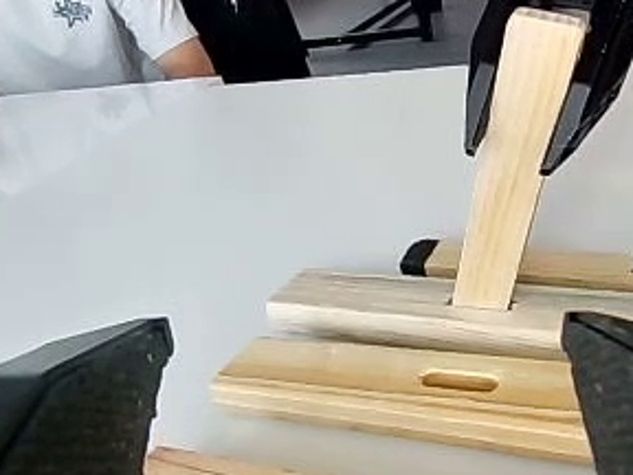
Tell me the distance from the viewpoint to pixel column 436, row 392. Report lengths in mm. 256
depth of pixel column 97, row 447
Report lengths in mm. 75
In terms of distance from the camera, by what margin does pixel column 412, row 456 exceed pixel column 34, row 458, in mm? 186
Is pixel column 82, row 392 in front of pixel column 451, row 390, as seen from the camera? Yes.
